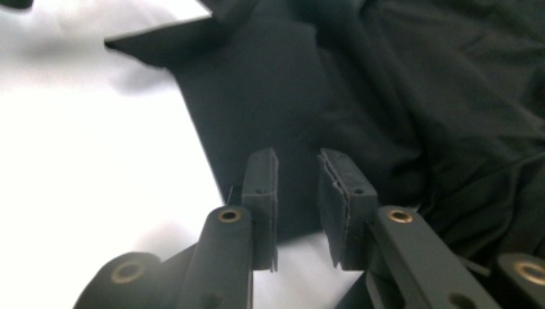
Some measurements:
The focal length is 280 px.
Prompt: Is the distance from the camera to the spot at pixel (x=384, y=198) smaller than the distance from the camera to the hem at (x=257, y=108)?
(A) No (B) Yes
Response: B

